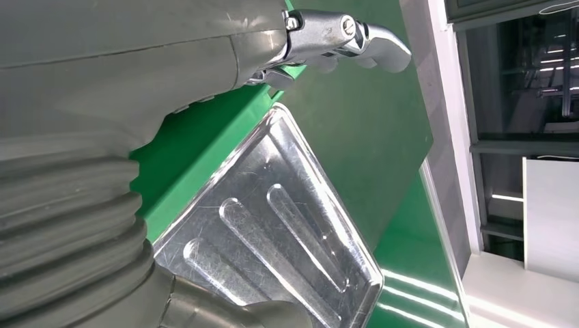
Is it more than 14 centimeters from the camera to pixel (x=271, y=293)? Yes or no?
Yes

